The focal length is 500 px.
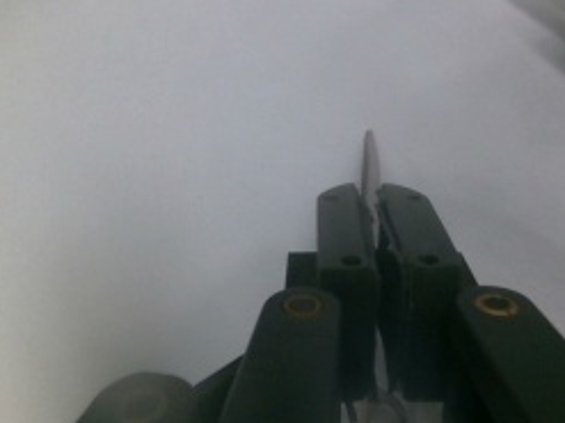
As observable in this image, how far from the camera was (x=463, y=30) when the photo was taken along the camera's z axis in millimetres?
126

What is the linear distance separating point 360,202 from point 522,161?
1.80 inches

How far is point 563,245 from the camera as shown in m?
0.106

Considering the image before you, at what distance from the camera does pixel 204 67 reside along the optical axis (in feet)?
0.472

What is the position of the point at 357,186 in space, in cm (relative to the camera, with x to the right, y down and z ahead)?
(1.9, -0.6, 12.3)

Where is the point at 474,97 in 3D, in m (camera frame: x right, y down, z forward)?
(0.048, -0.029, 0.120)

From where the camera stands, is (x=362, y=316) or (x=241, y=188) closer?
(x=362, y=316)

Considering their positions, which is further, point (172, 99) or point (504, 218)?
point (172, 99)

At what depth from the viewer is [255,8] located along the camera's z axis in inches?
5.70

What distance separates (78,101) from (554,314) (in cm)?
14.1

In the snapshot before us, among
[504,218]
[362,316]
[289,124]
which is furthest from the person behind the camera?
[289,124]

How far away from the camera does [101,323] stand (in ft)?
0.434

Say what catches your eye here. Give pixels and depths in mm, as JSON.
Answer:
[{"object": "thin silver metal strip", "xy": [371, 168], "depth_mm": 123}]

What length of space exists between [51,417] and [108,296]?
3.2cm

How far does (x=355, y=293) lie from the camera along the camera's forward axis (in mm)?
77

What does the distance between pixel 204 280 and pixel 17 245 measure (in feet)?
0.190

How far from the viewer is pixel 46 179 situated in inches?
5.84

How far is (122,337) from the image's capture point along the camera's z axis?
0.426 ft
